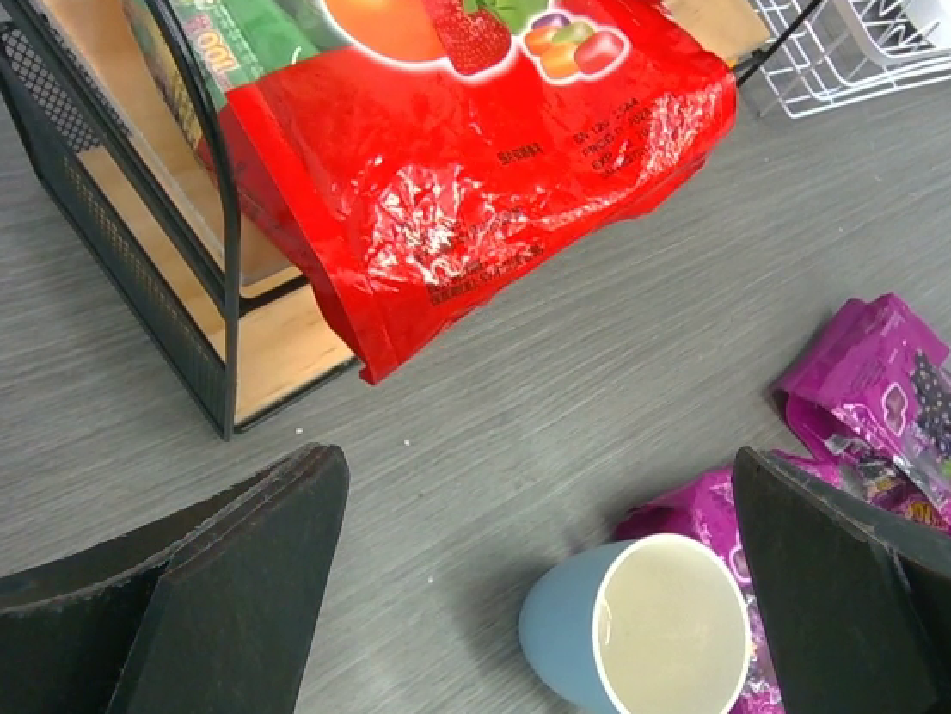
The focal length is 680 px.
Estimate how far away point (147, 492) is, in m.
0.305
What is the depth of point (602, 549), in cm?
31.1
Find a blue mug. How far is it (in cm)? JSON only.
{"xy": [631, 627], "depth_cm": 35.1}
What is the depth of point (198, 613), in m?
0.087
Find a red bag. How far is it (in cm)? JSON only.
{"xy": [418, 184], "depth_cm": 15.7}
